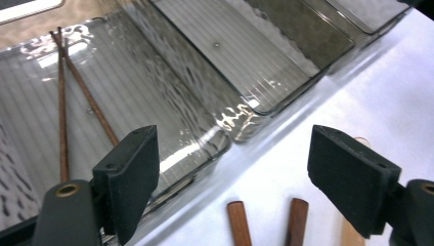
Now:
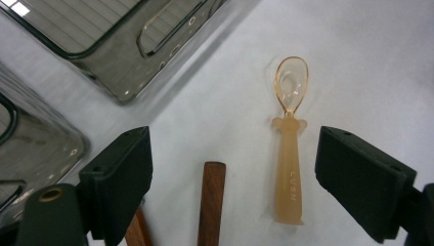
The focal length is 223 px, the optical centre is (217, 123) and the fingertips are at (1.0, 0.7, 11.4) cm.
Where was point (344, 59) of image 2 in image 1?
[393, 147]
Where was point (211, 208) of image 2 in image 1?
[297, 233]
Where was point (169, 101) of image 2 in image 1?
[269, 148]
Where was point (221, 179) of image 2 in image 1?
[305, 213]
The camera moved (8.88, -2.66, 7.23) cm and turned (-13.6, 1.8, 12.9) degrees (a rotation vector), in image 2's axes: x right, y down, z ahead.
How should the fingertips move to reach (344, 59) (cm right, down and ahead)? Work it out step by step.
Same point in image 1: (393, 147)
Lens distortion: small
With the camera's turn undone = (393, 147) rotated by (13.6, -1.8, -12.9) degrees = (381, 55)
Disparity in x = 381 - 344 = 37 px
Pixels from centre = 381 - 217 = 164 px
Depth = (focal length * move right - pixels from centre * move ahead) / disparity = (223 * 8.88 - 164 * 7.23) / 37 = (1980.24 - 1185.72) / 37 = 794.52 / 37 = 21.5 cm
Right of the camera ≈ 12.5 cm
Down from the camera ≈ -6.1 cm
From the fingertips = (right, down, depth) - fingertips = (12.5, -6.1, 21.5) - (1.0, 0.7, 11.4) = (11.5, -6.8, 10.1) cm
Would closing now pinch that exact spot? no
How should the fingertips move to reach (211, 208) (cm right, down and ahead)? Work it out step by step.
Same point in image 1: (297, 233)
Lens distortion: small
With the camera's turn undone = (297, 233) rotated by (13.6, -1.8, -12.9) degrees = (299, 155)
Disparity in x = 299 - 211 = 88 px
Pixels from centre = 299 - 217 = 82 px
Depth = (focal length * move right - pixels from centre * move ahead) / disparity = (223 * 8.88 - 82 * 7.23) / 88 = (1980.24 - 592.86) / 88 = 1387.38 / 88 = 15.8 cm
Right of the camera = (x - centre x) * depth / focal length = (211 - 217) * 15.8 / 223 = -0.4 cm
Down from the camera = (y - centre y) * depth / focal length = (208 - 123) * 15.8 / 223 = 6.0 cm
From the fingertips = (right, down, depth) - fingertips = (-0.4, 6.0, 15.8) - (1.0, 0.7, 11.4) = (-1.4, 5.3, 4.4) cm
Would closing now pinch that exact spot? no
